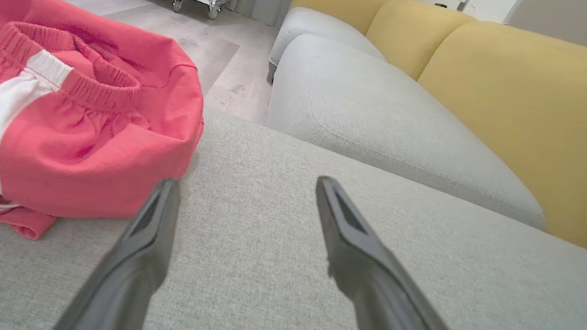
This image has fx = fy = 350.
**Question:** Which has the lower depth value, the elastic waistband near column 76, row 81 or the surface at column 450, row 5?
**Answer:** the elastic waistband near column 76, row 81

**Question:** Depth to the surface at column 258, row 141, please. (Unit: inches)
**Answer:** 16 in

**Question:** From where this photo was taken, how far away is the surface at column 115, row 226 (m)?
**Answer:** 0.21 m

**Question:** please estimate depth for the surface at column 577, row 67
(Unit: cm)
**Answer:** 94 cm

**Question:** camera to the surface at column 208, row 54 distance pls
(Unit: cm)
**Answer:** 191 cm

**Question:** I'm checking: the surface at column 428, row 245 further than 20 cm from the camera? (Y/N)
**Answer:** Y

